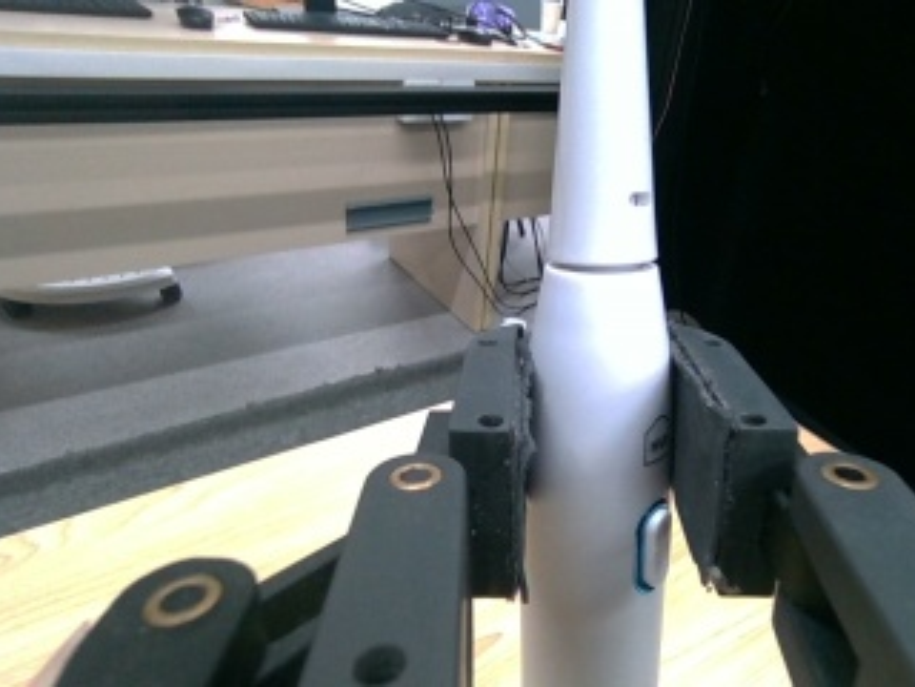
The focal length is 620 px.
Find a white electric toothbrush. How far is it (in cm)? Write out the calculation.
Pixel: (599, 522)
Edge pixels: (533, 342), (667, 345)
Size in pixels = sqrt((667 - 533)**2 + (345 - 342)**2) = 134 px
True size ~ 2.1 cm
Distance from the camera = focal length * true size / size in pixels = 620 * 2.1 / 134 = 9.7 cm
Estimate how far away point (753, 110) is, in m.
0.88
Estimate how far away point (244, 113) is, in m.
1.04
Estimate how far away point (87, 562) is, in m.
0.33
